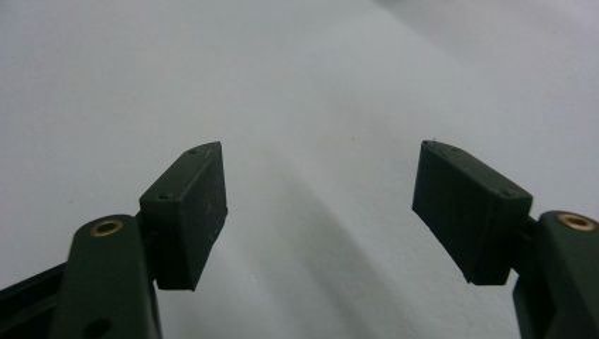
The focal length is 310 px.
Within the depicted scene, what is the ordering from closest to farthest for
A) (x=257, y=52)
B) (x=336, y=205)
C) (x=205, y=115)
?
(x=336, y=205) → (x=205, y=115) → (x=257, y=52)

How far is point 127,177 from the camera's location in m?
0.151

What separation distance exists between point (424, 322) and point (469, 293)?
0.083ft

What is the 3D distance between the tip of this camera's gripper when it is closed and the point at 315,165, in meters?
0.048

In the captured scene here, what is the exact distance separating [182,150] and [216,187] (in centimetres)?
7.4

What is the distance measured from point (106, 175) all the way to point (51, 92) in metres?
0.070

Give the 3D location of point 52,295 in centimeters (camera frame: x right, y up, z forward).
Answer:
(-4.9, -2.5, 6.1)

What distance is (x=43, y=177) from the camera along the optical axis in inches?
5.83

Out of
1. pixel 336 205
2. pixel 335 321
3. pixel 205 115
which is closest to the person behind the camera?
pixel 335 321

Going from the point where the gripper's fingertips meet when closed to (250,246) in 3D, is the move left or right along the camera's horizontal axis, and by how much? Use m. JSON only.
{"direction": "left", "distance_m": 0.031}

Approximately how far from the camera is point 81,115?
0.167m

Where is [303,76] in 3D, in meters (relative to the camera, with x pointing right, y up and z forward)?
(0.002, 0.057, 0.190)

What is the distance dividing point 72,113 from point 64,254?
8.0 cm

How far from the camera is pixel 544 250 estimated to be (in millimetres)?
63

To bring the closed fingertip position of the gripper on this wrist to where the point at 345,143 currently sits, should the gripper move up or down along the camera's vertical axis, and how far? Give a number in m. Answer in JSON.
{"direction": "up", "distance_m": 0.021}

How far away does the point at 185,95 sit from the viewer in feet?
0.582

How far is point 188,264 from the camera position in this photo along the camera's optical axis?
0.246 ft

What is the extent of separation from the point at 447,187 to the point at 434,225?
0.047ft

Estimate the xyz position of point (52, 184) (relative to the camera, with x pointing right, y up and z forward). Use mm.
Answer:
(-118, -7, 147)

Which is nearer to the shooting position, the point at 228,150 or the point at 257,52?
the point at 228,150

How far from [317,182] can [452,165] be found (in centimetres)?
7.9

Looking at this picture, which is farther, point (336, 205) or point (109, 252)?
point (336, 205)

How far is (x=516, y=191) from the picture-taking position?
0.071 m

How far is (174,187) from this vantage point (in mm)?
75

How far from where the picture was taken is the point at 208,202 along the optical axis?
88 mm

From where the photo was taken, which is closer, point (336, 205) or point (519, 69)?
point (336, 205)

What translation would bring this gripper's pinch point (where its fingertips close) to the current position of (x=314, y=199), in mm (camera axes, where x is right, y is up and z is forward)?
(-1, -8, 39)
